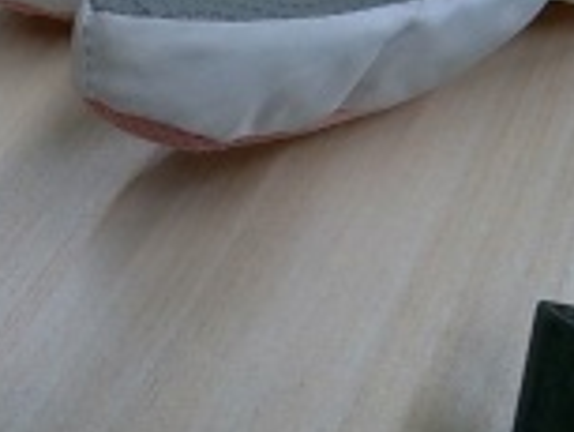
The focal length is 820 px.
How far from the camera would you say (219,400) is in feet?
0.352

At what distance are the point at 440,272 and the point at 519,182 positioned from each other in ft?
0.072

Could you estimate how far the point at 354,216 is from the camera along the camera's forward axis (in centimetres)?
12.7

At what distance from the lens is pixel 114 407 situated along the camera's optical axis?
104 mm

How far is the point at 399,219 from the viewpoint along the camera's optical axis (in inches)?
5.05

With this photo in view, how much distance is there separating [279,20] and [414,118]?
0.043 m

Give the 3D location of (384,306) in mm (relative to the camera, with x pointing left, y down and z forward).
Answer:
(-13, 13, 119)

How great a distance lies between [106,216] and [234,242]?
0.019 metres

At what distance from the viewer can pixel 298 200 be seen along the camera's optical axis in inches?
4.99

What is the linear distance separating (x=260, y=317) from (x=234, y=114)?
0.096 ft

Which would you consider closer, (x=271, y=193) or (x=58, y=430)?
(x=58, y=430)

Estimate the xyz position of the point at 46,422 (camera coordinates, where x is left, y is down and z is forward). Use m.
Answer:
(0.031, 0.027, 0.101)

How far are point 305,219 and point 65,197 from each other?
0.119ft

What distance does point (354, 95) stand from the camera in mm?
115

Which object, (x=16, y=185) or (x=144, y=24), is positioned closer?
(x=144, y=24)

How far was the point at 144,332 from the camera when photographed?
110mm

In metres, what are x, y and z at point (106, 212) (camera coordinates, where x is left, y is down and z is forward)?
(0.027, -0.001, 0.120)

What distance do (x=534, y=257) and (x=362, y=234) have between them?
2.5cm

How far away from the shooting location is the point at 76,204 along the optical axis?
120mm

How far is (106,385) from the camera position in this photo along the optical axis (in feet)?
0.345

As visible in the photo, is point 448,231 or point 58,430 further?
point 448,231
